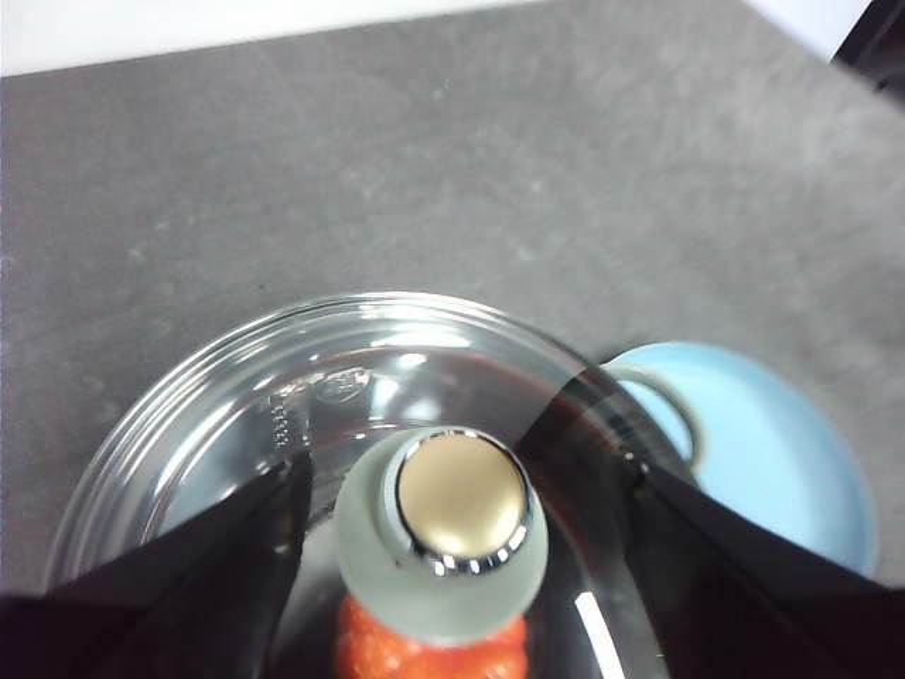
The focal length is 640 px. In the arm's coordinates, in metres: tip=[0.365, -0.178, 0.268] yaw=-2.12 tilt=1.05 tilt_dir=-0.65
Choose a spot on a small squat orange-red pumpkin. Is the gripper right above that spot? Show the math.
Small squat orange-red pumpkin: pixel (372, 651)
Where the gripper would land: (425, 579)
Gap right in the picture ≈ -0.011 m
Gap up in the picture ≈ -0.005 m
Picture right, in the arm's axes = (cos(yaw), sin(yaw)) = (cos(-2.12), sin(-2.12)) = (-0.522, -0.853)
Picture up, in the arm's axes = (-sin(yaw), cos(yaw)) = (0.853, -0.522)
Move = gap right · picture right + gap up · picture up = -0.011 · (-0.522, -0.853) + (-0.005) · (0.853, -0.522) = (0.001, 0.012) m
New position = tip + move = (0.365, -0.178) + (0.001, 0.012) = (0.366, -0.166) m
Distance to move = √(0.001² + 0.012²) = 0.012 m
Lined up (within 0.02 m)? 0.012 < 0.02, so yes
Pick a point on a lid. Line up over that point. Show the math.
Lid: pixel (478, 437)
Where the gripper would land: (425, 579)
Gap right in the picture ≈ 0.014 m
Gap up in the picture ≈ 0.042 m
Picture right, in the arm's axes = (cos(yaw), sin(yaw)) = (cos(-2.12), sin(-2.12)) = (-0.522, -0.853)
Picture up, in the arm's axes = (-sin(yaw), cos(yaw)) = (0.853, -0.522)
Move = gap right · picture right + gap up · picture up = 0.014 · (-0.522, -0.853) + 0.042 · (0.853, -0.522) = (0.029, -0.034) m
New position = tip + move = (0.365, -0.178) + (0.029, -0.034) = (0.394, -0.212) m
Distance to move = √(0.029² + (-0.034)²) = 0.045 m
Already lined up (within 0.02 m)? 0.045 ≥ 0.02, so no
